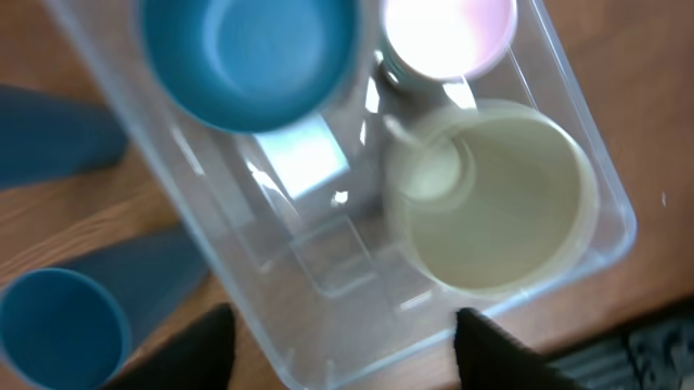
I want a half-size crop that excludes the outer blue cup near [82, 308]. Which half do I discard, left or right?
left
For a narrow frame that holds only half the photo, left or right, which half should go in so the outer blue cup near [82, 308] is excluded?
right
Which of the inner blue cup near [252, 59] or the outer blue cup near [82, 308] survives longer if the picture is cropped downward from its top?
the outer blue cup
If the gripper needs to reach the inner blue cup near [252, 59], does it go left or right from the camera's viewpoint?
left
